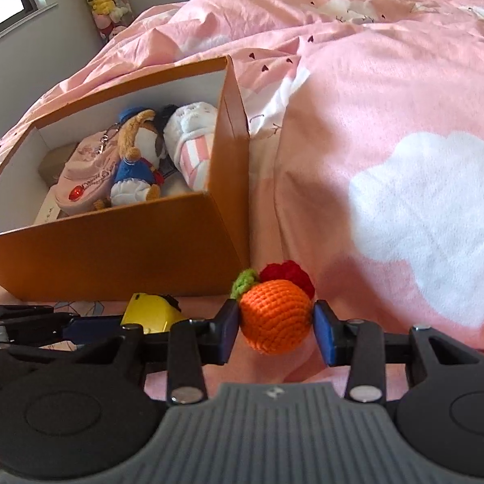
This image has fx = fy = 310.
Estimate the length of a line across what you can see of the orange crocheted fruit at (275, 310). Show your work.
Real span ~ 3.4 cm
Endpoints: (273, 280), (279, 353)
Span in the image = sqrt((279 - 273)**2 + (353 - 280)**2) = 73 px
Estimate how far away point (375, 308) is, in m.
0.178
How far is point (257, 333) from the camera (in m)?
0.130
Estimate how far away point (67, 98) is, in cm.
52.1
